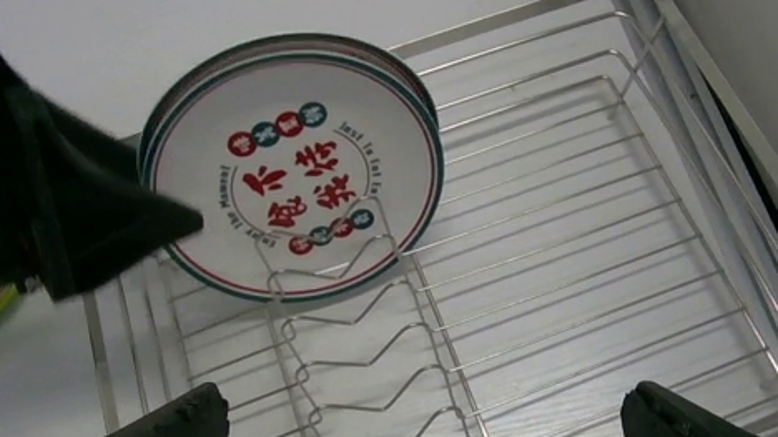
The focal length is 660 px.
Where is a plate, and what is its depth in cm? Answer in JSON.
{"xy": [306, 157], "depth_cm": 38.5}
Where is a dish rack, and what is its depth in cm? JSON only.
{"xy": [428, 431], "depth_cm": 43.2}
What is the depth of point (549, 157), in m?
0.503
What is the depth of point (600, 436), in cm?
42.7
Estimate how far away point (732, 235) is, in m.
0.475
